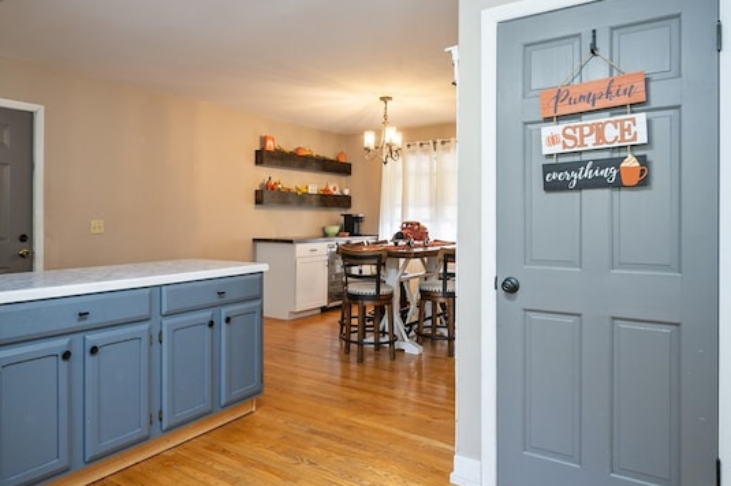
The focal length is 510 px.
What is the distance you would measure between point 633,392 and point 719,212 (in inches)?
28.4

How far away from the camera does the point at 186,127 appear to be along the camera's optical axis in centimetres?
535

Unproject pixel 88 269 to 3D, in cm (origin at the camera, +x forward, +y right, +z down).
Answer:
(271, -151, 14)

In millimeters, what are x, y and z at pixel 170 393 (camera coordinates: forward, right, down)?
(2510, -975, 752)

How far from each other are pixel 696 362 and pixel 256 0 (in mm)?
2831

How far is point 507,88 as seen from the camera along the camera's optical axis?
219cm

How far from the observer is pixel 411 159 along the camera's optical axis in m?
7.04

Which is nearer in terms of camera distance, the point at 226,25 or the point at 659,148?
the point at 659,148

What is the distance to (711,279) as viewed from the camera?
186cm

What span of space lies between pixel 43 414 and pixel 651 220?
8.11ft

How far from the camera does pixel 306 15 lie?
3238 mm

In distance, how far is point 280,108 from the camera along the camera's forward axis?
19.2 feet

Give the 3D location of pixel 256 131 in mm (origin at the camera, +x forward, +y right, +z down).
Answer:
(6216, -1347, -1367)

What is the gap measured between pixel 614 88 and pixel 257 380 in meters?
2.37

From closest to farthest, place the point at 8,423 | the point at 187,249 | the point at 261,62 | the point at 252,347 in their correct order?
the point at 8,423
the point at 252,347
the point at 261,62
the point at 187,249

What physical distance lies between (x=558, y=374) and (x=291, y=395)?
74.5 inches

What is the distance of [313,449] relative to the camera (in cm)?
263

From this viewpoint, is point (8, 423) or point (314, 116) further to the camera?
point (314, 116)

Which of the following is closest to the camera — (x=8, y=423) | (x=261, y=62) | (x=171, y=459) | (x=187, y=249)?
(x=8, y=423)

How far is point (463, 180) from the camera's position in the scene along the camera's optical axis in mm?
2311

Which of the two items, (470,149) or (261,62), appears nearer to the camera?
(470,149)

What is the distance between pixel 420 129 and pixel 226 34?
3.95 metres

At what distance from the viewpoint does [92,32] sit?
3.43 m
